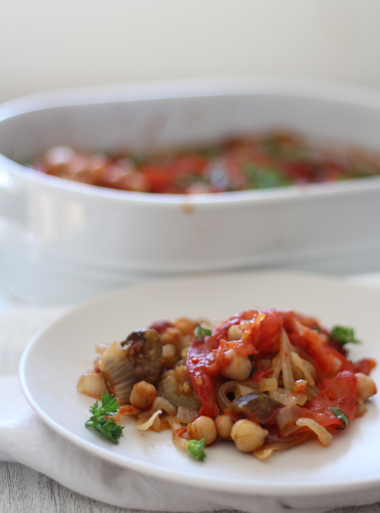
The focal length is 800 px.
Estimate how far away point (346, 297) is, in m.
0.401
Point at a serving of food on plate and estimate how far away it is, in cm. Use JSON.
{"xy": [231, 381], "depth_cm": 31.5}
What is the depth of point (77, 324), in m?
0.367
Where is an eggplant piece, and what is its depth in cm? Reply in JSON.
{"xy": [131, 363], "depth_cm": 31.6}
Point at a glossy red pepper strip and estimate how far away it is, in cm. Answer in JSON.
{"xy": [207, 360], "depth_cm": 31.4}
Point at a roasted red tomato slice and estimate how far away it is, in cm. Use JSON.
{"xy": [334, 399], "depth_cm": 31.5}
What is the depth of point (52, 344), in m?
0.344
